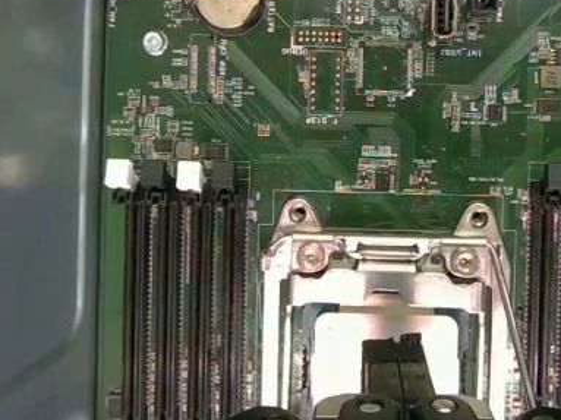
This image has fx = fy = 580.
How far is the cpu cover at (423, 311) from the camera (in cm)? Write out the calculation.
Physical span ~ 7.6 cm
Endpoints: (261, 308), (512, 314)
Span in the image = sqrt((512 - 261)**2 + (314 - 308)**2) = 251 px
Depth = focal length * physical span / span in the image = 580 * 7.6 / 251 = 17.6 cm
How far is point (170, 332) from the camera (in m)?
0.18
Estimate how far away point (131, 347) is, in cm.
17.9
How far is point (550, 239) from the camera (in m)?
0.18
